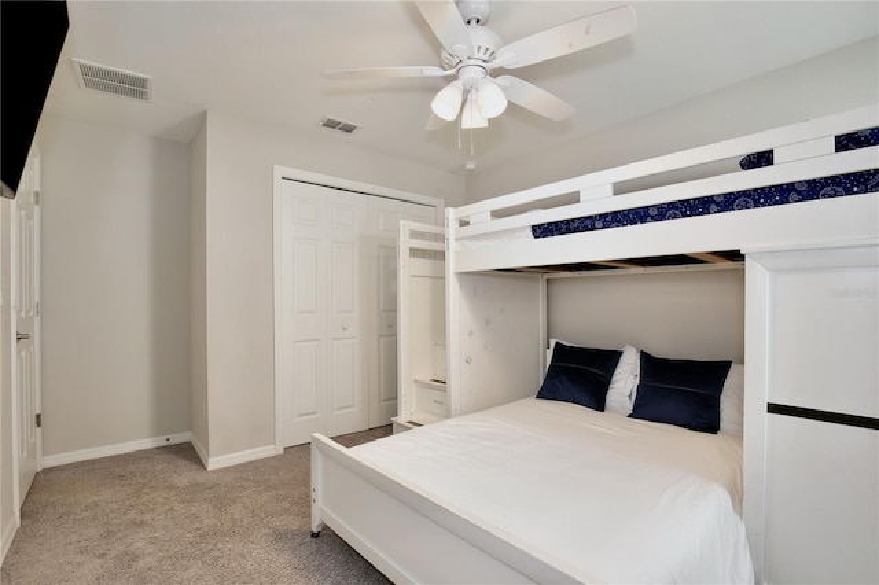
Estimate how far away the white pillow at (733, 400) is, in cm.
228.9
